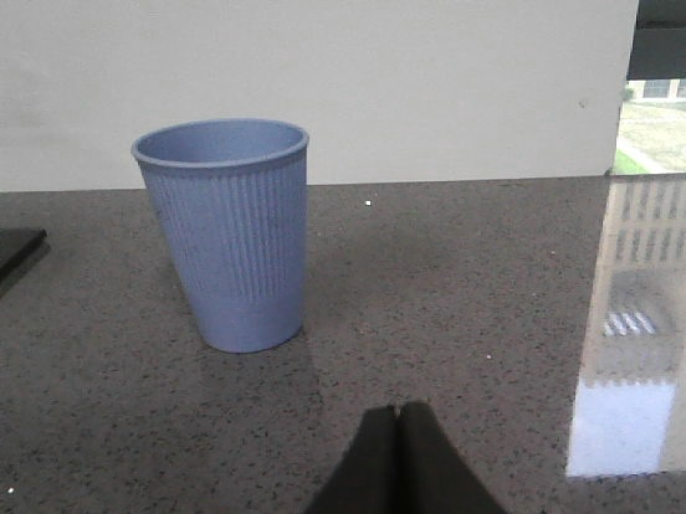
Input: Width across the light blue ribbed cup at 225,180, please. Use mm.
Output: I'd say 65 millimetres.
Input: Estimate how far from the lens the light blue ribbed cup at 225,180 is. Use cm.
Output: Estimated at 26.1 centimetres.
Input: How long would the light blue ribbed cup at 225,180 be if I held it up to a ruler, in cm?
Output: It measures roughly 12.1 centimetres.
